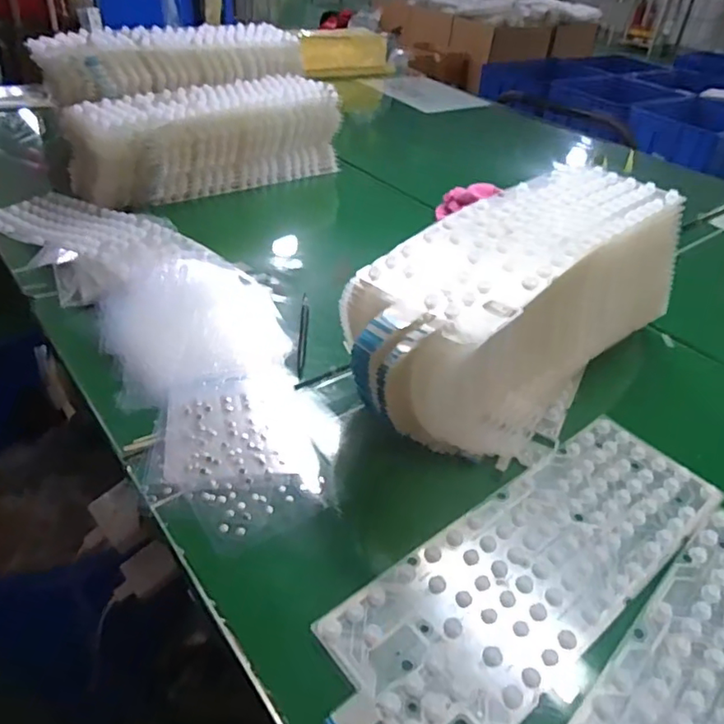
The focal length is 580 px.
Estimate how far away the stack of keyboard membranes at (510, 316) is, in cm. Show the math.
Edge pixels: (394, 429), (644, 182)
True span ≈ 32.7 cm
Apparent span = √((644 - 394)² + (429 - 182)²) = 351 px
Distance = focal length · true span / apparent span = 580 · 32.7 / 351 = 54.0 cm
